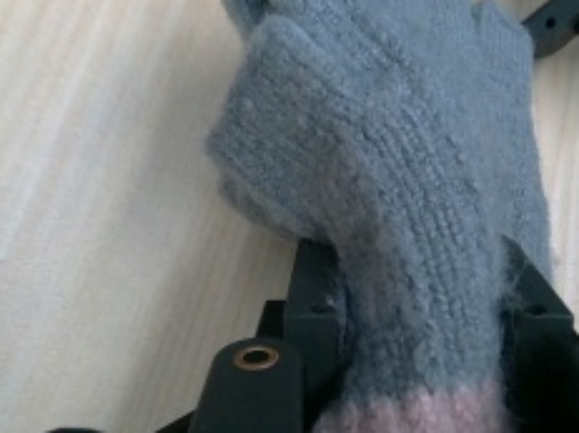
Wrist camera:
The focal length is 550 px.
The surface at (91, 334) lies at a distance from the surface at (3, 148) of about 0.050 m.
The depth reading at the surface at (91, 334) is 0.124 m.
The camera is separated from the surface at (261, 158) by 0.098 m.
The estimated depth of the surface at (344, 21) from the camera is 0.093 m.
